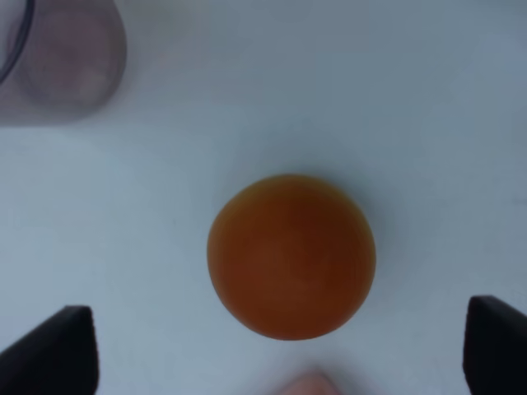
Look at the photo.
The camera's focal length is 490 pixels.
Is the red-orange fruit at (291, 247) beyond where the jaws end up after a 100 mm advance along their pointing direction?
no
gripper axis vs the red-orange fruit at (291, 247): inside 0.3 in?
no
